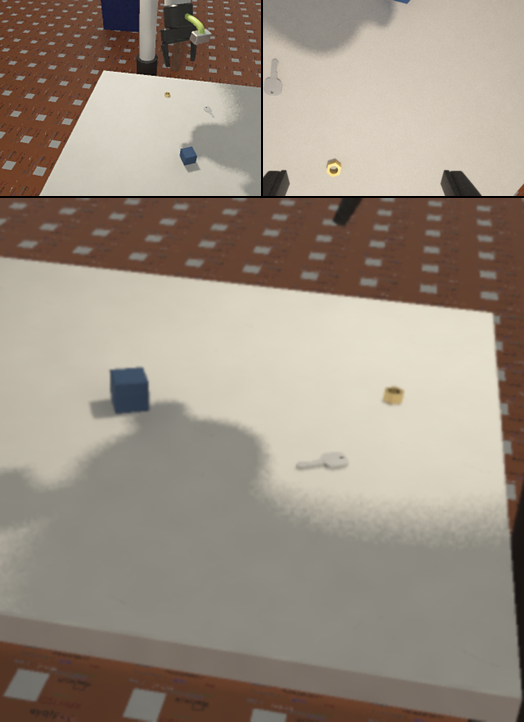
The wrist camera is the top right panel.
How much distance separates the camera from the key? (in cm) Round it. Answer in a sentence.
The key is at a depth of 28 cm.
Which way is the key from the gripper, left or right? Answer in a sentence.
Aligning the TCP with the key requires a shift to the left.
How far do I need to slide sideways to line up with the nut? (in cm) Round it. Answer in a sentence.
Measured left/right from the fingertips, the nut sits 5 cm to the left.
